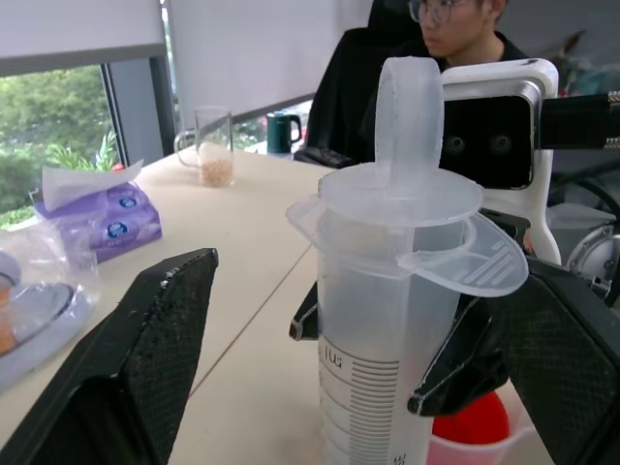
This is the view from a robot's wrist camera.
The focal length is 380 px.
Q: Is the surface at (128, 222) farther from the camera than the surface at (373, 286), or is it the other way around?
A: Comparing how far the surface at (128, 222) and the surface at (373, 286) are from the camera, the farther is the surface at (128, 222).
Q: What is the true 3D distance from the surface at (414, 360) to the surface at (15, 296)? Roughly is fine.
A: The real-world distance between the surface at (414, 360) and the surface at (15, 296) is approximately 313 millimeters.
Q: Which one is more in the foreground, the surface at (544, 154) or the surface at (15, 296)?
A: Comparing the surface at (544, 154) with the surface at (15, 296), the nearer to the camera is the surface at (544, 154).
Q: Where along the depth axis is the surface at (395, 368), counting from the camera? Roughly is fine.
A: Looking through the camera, the surface at (395, 368) is about 114 millimeters away.
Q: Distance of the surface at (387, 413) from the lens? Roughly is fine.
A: Along the camera's viewing axis, the surface at (387, 413) is 124 millimeters out.
